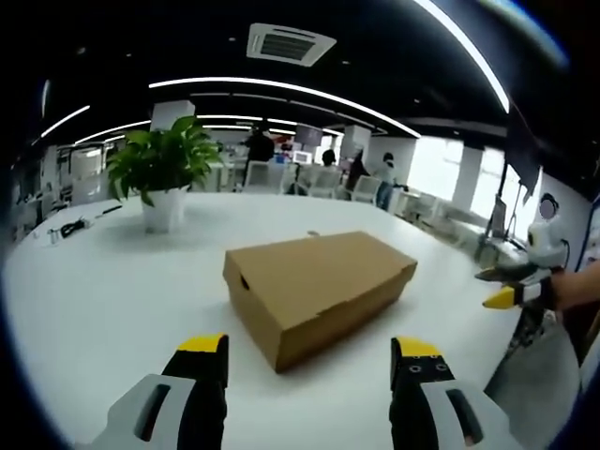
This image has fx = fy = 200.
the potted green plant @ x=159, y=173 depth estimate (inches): 14.8
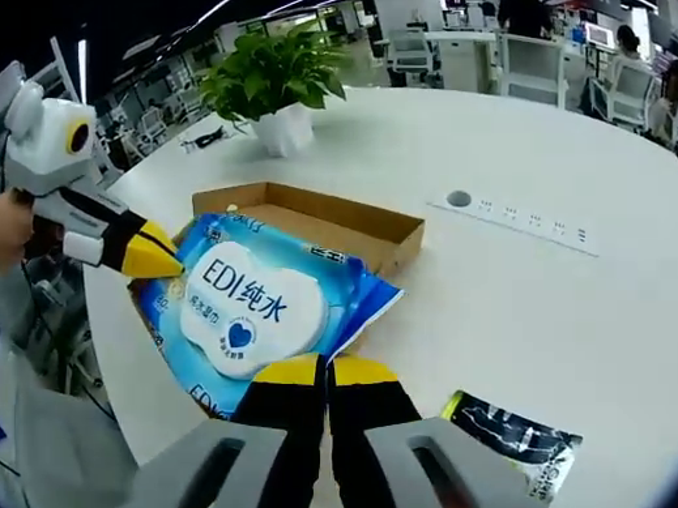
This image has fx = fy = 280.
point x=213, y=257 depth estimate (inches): 7.0
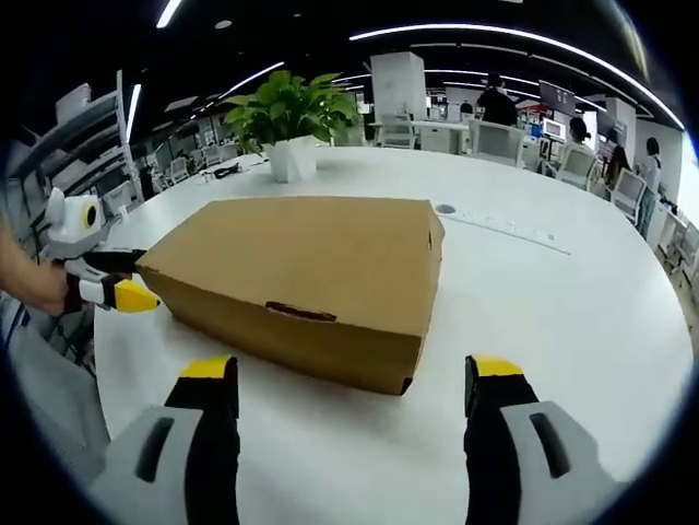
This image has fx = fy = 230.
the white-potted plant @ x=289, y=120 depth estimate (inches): 19.9
